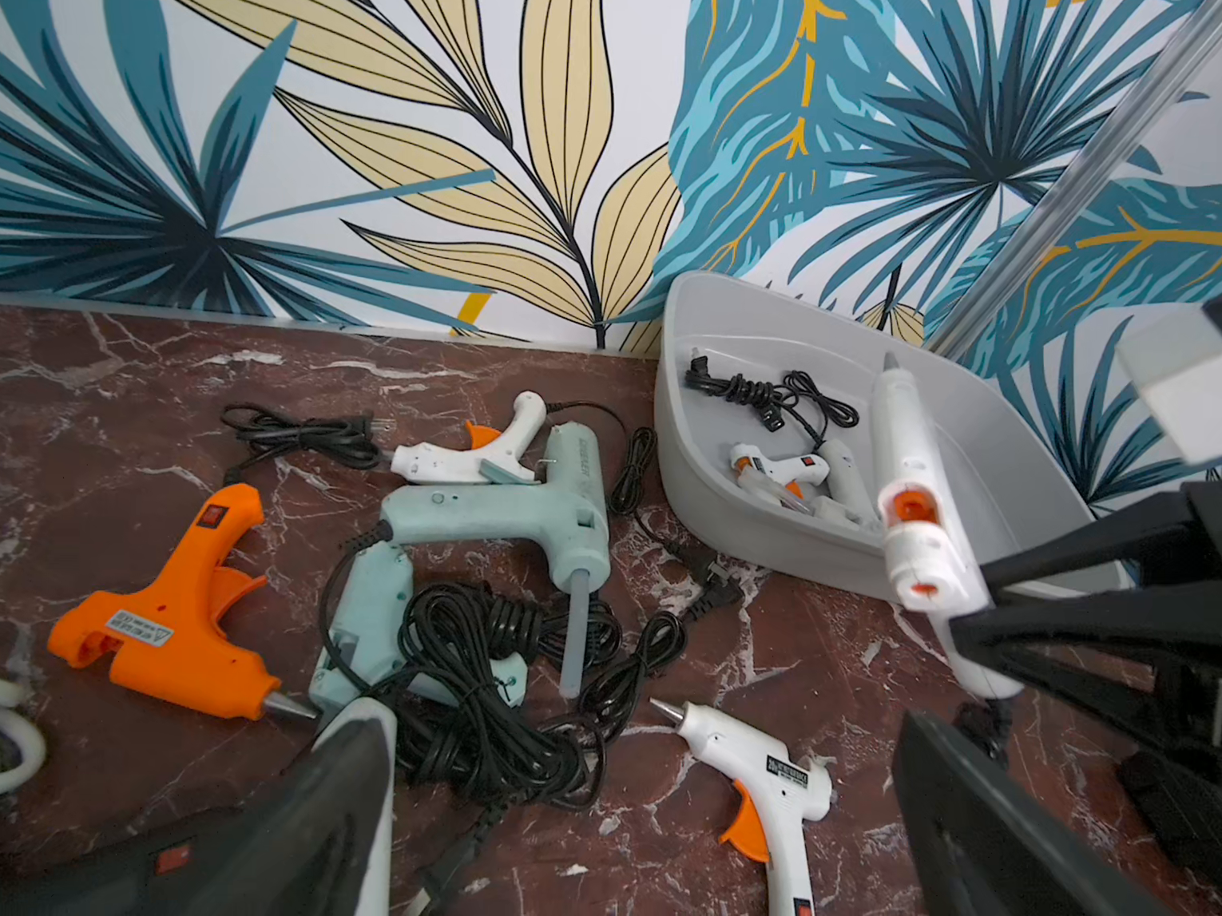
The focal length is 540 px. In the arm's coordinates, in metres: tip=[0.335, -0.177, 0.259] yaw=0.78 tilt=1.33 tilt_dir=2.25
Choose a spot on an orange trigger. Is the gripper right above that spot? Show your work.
Orange trigger: pixel (745, 834)
Going straight down, the gripper lands: below the image
Gap right in the image ≈ 0.160 m
Gap up in the image ≈ 0.051 m
Image right, in the arm's axes = (cos(yaw), sin(yaw)) = (cos(0.78), sin(0.78)) = (0.711, 0.703)
Image up, in the arm's axes = (-sin(yaw), cos(yaw)) = (-0.703, 0.711)
Move = gap right × image right + gap up × image up = 0.160 × (0.711, 0.703) + 0.051 × (-0.703, 0.711) = (0.078, 0.149) m
Target = tip + move = (0.335, -0.177) + (0.078, 0.149) = (0.413, -0.028) m
Length of the move = √(0.078² + 0.149²) = 0.168 m
Lined up (within 0.02 m)? 0.168 ≥ 0.02, so no
